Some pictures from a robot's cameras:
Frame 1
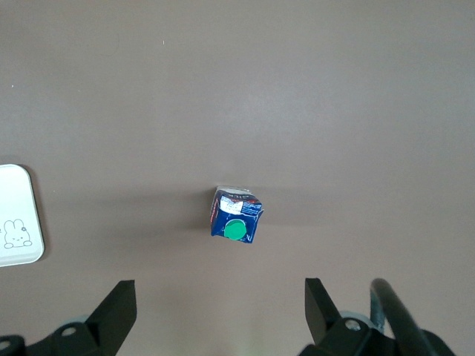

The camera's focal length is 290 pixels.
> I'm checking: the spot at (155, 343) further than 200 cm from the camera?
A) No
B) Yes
A)
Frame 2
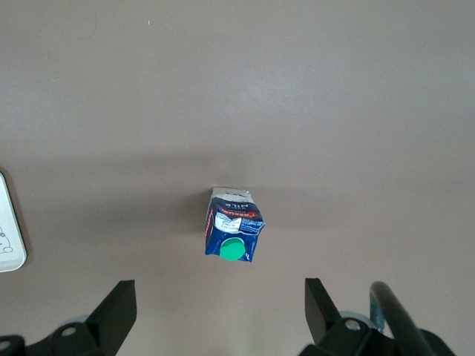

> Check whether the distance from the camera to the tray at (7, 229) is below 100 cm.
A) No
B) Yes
B)
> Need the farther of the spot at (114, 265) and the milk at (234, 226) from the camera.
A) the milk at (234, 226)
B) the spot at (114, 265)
B)
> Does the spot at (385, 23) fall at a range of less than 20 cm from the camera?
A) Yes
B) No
B)
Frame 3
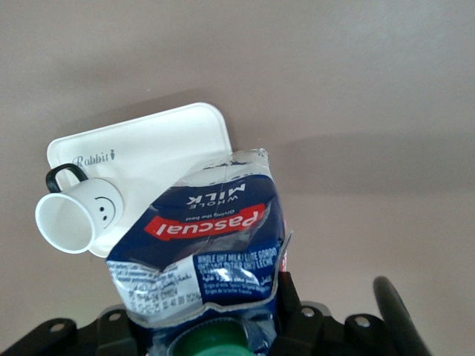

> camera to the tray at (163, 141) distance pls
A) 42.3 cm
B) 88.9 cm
A)
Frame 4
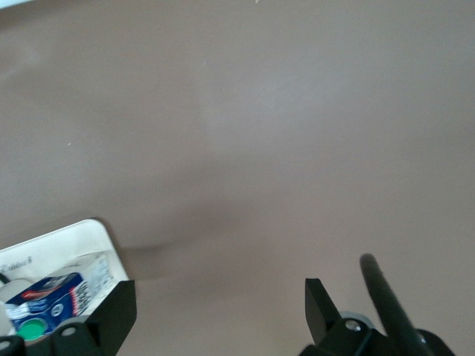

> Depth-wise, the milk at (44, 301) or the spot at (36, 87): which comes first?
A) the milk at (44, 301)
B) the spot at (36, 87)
A)
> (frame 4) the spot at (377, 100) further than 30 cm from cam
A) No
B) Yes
B)
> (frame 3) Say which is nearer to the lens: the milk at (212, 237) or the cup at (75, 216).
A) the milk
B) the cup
A)
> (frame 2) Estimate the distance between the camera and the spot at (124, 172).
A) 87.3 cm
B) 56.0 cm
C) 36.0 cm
B)
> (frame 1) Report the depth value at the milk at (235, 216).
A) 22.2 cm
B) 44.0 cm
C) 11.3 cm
B)
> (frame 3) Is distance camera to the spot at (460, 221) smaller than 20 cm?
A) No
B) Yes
A)
